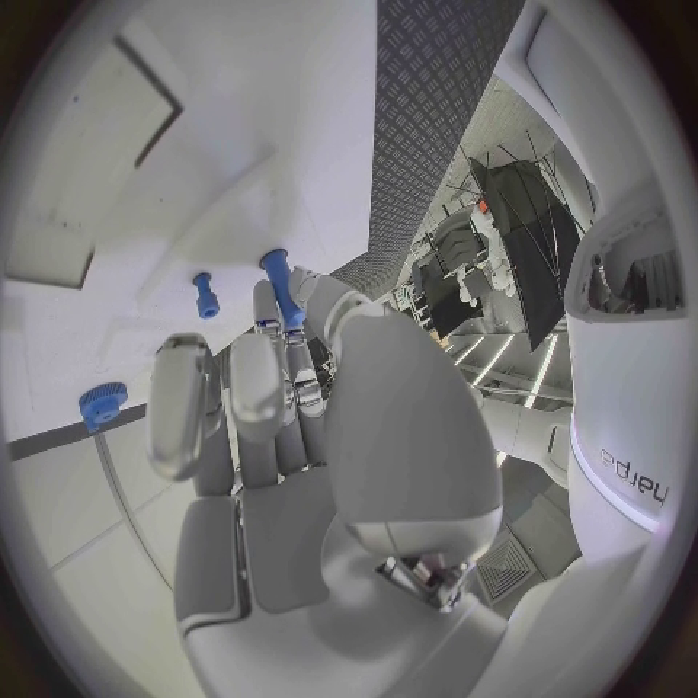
How far is the spot at column 274, row 262 from me, looking through this camera?
=> About 11.9 cm.
How far does the spot at column 255, row 278 lie from the point of view of this shot?
=> Depth: 14.0 cm.
What's the z-distance of the spot at column 367, row 141 from the camera?
=> That's 8.4 cm.
Depth of the spot at column 431, row 294 from the viewer?
=> The depth is 247.5 cm.
Quick one: the spot at column 310, row 218 or the spot at column 213, row 220, which is farther out from the camera?
=> The spot at column 310, row 218 is the more distant one.
What's the distance from my viewpoint to the spot at column 224, row 211?
=> Estimated at 7.4 cm.
